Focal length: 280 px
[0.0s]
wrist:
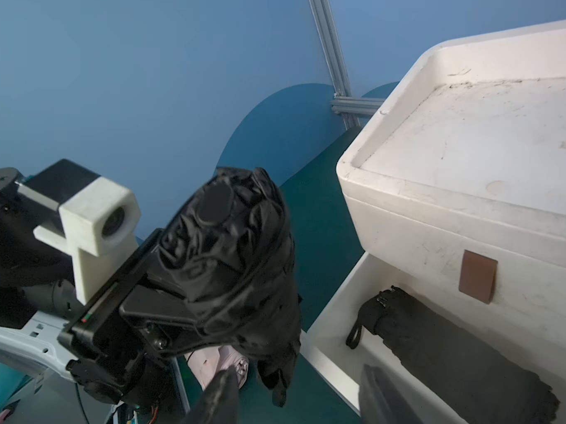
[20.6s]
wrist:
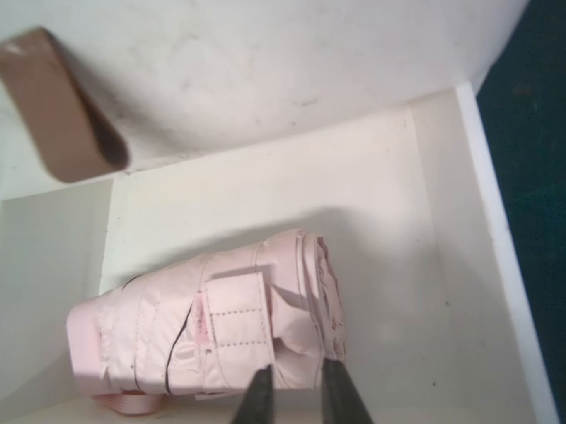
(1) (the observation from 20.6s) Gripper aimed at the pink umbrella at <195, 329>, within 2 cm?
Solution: no
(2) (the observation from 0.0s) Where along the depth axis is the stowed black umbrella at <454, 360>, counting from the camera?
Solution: around 23.7 cm
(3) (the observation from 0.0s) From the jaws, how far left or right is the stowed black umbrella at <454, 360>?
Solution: right: 13.6 cm
